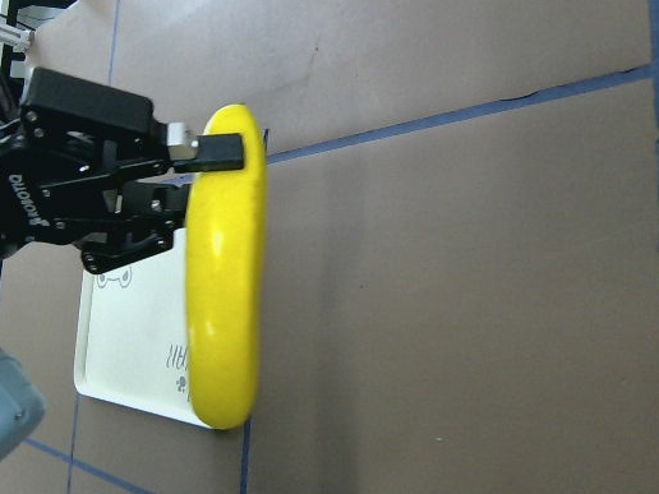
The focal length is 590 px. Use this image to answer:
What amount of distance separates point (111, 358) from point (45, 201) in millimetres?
576

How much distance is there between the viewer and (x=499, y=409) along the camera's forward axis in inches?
17.50

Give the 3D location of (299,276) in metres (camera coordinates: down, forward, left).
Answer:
(0.030, 0.605, 0.031)

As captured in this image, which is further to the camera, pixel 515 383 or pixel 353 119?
pixel 353 119

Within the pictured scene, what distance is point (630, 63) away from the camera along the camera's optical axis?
407 millimetres

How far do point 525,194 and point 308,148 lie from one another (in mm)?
248

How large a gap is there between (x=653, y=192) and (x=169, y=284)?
0.572 meters

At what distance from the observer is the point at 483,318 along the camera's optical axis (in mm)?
461

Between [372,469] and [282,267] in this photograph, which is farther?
[282,267]

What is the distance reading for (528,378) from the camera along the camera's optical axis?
1.419 ft

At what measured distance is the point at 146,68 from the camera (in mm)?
884

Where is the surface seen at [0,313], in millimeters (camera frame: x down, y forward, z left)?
(133, 1178, 660)

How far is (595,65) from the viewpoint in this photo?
1.385ft

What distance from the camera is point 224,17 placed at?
2.477 feet

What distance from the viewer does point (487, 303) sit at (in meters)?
0.460

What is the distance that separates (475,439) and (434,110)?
10.73 inches

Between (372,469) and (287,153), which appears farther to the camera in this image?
(287,153)

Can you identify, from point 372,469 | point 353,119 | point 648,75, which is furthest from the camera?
point 353,119

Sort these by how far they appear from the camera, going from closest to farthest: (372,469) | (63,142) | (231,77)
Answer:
1. (63,142)
2. (372,469)
3. (231,77)

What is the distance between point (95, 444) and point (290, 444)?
1.339 ft

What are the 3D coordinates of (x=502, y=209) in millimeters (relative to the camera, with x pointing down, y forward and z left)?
(-29, 460, -134)

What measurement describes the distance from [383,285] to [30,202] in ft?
1.002

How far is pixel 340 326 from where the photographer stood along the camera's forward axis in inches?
22.03
